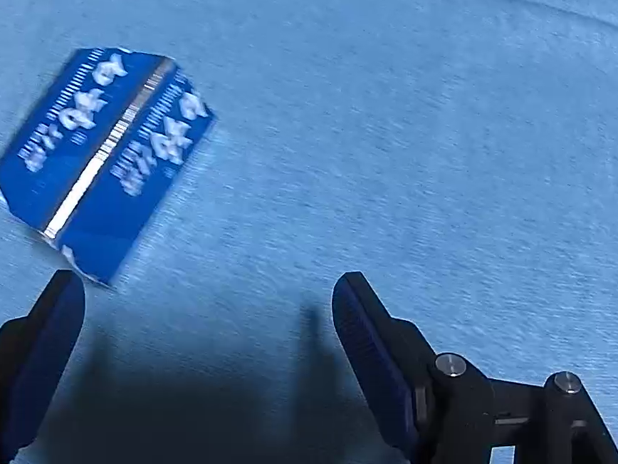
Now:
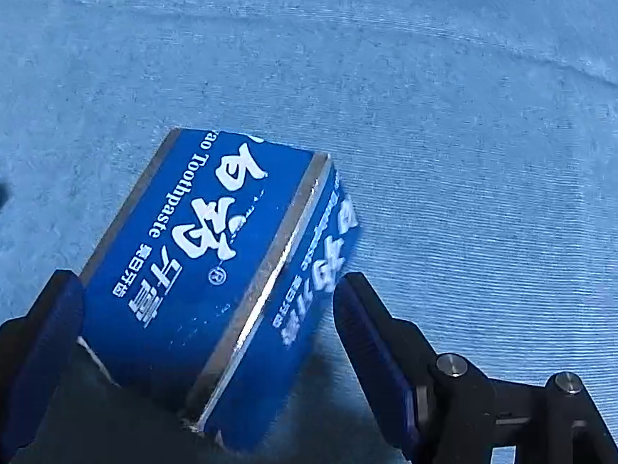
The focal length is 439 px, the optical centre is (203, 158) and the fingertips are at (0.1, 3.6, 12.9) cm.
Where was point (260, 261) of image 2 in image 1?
[111, 131]
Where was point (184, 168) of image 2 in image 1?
[75, 73]
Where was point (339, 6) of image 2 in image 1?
out of view
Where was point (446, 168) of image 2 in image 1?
[299, 72]
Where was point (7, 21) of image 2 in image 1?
out of view
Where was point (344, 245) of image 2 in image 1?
[192, 129]
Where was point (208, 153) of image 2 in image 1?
[94, 63]
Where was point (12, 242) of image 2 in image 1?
out of view
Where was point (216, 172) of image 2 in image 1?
[93, 73]
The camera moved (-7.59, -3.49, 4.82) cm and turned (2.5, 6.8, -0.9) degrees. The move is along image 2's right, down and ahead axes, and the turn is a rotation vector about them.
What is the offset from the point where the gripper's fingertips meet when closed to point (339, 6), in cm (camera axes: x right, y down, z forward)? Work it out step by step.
In image 1: out of view, so can't triangulate
Estimated depth ≈ 22.1 cm
Right of the camera ≈ 7.4 cm
Down from the camera ≈ -8.3 cm
Offset = (right, down, depth) - fingertips = (7.4, -8.3, 22.1) - (0.1, 3.6, 12.9) = (7.3, -11.9, 9.2) cm
If I closed now, would that point be between the fingertips? no
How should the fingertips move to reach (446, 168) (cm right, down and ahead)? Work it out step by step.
In image 1: (299, 72)
Lens distortion: too large to triangulate
Estimated depth ≈ 16.0 cm
Right of the camera ≈ 9.9 cm
Down from the camera ≈ 0.4 cm
Offset = (right, down, depth) - fingertips = (9.9, 0.4, 16.0) - (0.1, 3.6, 12.9) = (9.8, -3.2, 3.1) cm
If I closed now, would that point be between the fingertips? no
